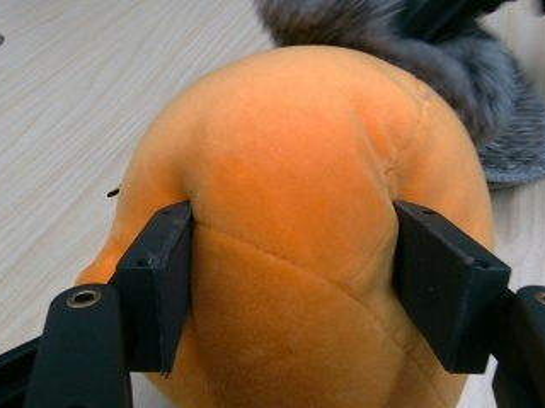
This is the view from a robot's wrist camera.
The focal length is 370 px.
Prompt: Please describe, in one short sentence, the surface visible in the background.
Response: The surface is pale, with a light wood-grain pattern.

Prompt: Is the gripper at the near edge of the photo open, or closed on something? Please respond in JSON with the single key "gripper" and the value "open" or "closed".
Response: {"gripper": "closed"}

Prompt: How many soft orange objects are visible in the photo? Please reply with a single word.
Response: One

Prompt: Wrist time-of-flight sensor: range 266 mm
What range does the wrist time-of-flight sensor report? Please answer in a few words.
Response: It reports 266 mm.

Prompt: How far into the scene is the orange plush toy at (309, 221), counting from the camera?
Response: That's 80 millimetres.

Prompt: What's the distance to point (339, 114) from the camera position?
Response: It's about 85 millimetres away.

Prompt: the depth at point (506, 198)?
Response: I'd estimate 193 millimetres.

Prompt: Find the distance between point (290, 68) and the camera.
Response: 88 millimetres or so.

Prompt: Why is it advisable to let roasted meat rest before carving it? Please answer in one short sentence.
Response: Resting helps the meat retain more of its juices when it is carved.

